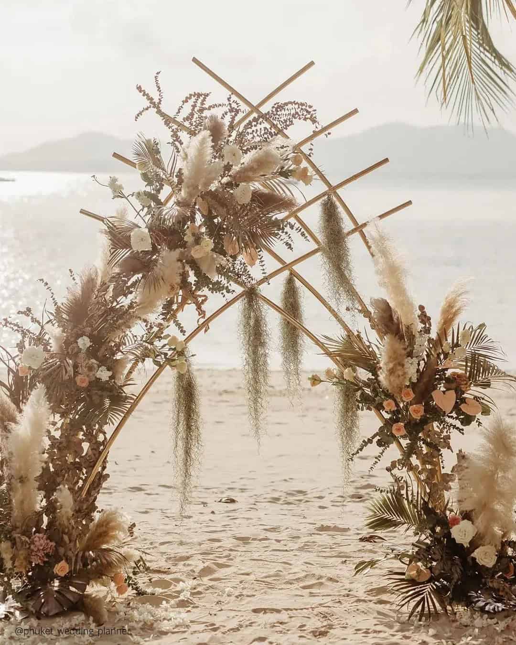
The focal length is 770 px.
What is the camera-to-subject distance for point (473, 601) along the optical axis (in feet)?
11.1

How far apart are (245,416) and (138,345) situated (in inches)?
185

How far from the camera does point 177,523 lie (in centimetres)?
493

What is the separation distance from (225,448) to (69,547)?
347cm

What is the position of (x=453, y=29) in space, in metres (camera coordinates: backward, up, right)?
(-4.48, 1.70, 1.13)

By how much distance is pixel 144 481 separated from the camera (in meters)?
5.91

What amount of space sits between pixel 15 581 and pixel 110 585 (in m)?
0.63

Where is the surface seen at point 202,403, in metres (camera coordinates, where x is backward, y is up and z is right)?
(-8.48, -0.90, -0.61)

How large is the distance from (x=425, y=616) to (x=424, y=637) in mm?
198

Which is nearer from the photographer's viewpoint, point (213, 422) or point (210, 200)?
point (210, 200)

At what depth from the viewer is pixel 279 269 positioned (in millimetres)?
3799

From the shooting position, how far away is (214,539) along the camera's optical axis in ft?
15.2

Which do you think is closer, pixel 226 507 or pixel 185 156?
pixel 185 156

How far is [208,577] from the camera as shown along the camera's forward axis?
4.03 metres

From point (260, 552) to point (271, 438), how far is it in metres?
2.81

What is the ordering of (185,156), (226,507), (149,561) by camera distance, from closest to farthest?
1. (185,156)
2. (149,561)
3. (226,507)

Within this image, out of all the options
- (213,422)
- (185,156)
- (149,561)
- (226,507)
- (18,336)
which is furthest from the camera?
(18,336)

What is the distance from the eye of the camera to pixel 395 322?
344 cm

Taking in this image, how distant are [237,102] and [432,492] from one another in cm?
204

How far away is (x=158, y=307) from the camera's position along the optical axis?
11.2 feet

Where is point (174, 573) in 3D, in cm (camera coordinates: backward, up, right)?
(-410, -133, -45)

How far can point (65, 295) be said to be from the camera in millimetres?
3449
